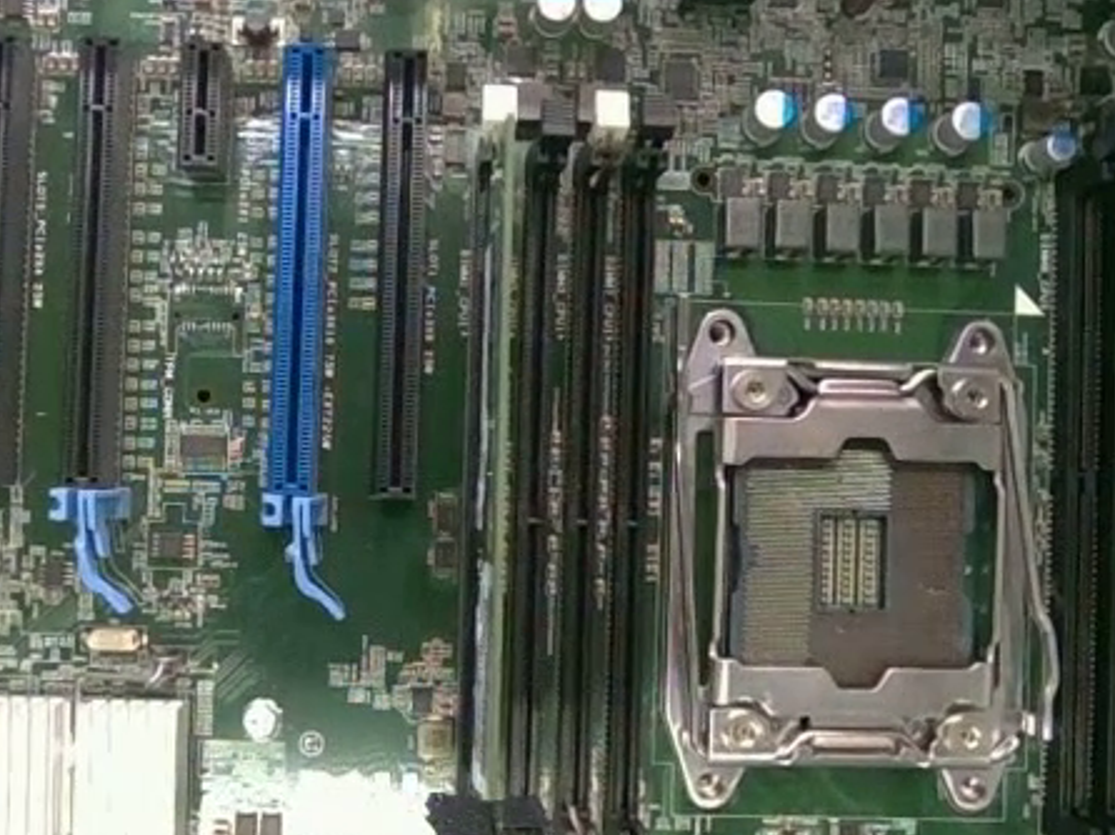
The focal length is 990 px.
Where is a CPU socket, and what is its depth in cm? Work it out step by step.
Position in the image: (851, 566)
Edge pixels: (858, 766), (866, 364)
Apparent span = √((866 − 858)² + (766 − 364)²) = 402 px
Real span ≈ 8.3 cm
Depth = focal length × real span ÷ apparent span = 990 × 8.3 ÷ 402 = 20.4 cm
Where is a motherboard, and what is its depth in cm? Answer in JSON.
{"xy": [596, 338], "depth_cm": 20.4}
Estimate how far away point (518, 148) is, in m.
0.204
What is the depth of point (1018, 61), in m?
0.210
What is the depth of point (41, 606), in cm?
20.1
